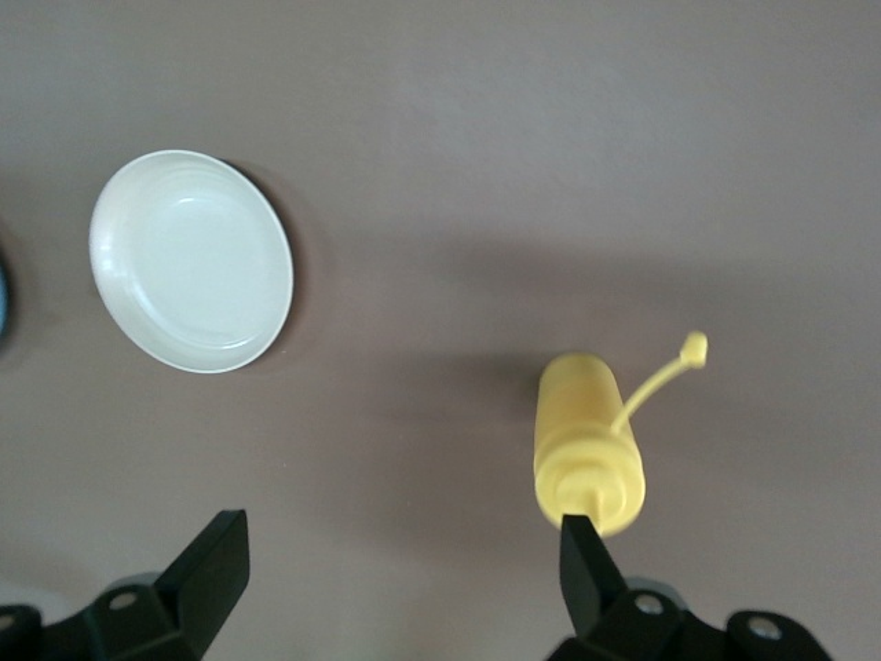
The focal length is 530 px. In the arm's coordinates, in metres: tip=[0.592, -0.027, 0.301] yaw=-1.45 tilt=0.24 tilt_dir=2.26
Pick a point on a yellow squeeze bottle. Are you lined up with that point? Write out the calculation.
Yellow squeeze bottle: pixel (588, 462)
Spot straight below the gripper: (498, 317)
Offset right in the image ≈ 0.065 m
Offset up in the image ≈ -0.043 m
Image right, in the arm's axes = (cos(yaw), sin(yaw)) = (cos(-1.45), sin(-1.45)) = (0.121, -0.993)
Image up, in the arm's axes = (-sin(yaw), cos(yaw)) = (0.993, 0.121)
Move = offset right × image right + offset up × image up = 0.065 × (0.121, -0.993) + (-0.043) × (0.993, 0.121) = (-0.035, -0.070) m
Goal = tip + move = (0.592, -0.027) + (-0.035, -0.070) = (0.557, -0.097) m
Length of the move = √((-0.035)² + (-0.070)²) = 0.078 m
Lined up (within 0.02 m)? 0.078 ≥ 0.02, so no
